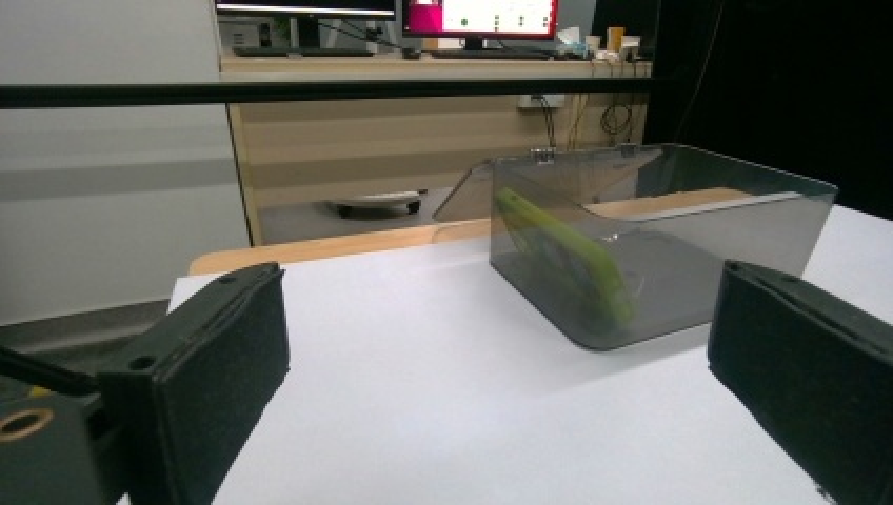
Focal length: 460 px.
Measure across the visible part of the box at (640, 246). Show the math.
Physical span ≈ 25.4 cm
Endpoints: (491, 249), (813, 243)
Apparent span = √((813 − 491)² + (249 − 243)²) = 322 px
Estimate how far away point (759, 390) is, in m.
0.083
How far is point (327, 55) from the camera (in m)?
1.473
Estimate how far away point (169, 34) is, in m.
1.120
